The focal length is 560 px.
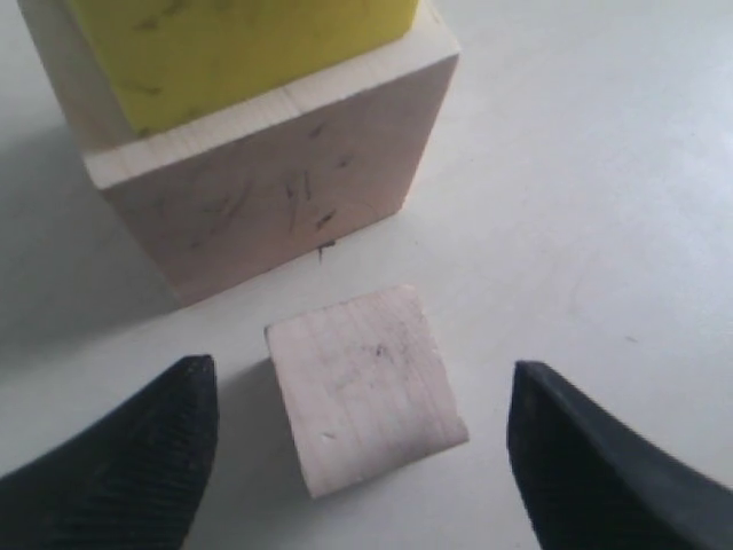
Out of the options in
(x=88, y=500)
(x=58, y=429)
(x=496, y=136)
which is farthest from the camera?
(x=496, y=136)

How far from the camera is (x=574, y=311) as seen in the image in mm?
185

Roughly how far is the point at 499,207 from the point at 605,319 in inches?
1.97

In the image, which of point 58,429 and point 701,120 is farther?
point 701,120

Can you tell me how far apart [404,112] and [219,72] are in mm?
47

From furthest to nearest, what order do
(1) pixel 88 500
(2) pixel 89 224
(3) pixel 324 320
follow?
(2) pixel 89 224
(3) pixel 324 320
(1) pixel 88 500

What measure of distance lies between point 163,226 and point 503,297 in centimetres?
11.1

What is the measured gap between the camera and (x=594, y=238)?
19.6cm

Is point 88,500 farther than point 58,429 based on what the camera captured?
No

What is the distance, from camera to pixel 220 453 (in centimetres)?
15.8

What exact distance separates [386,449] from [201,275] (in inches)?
2.73

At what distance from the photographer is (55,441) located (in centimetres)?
15.5

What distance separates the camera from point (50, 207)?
181 mm

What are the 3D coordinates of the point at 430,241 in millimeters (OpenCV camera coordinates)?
(22, -3, 190)

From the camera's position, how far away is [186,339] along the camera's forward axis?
0.17 metres

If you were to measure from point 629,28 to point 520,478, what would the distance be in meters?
0.20

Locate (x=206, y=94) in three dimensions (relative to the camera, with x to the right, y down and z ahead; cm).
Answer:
(-2.8, -2.8, 10.2)

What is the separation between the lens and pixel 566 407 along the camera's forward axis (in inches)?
3.75

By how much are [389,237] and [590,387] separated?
0.257 ft

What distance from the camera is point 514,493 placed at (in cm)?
16.2

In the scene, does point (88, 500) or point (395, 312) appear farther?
point (395, 312)

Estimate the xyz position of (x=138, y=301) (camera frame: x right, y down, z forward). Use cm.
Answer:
(-6.9, 1.6, 17.2)

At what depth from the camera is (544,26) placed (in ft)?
0.76
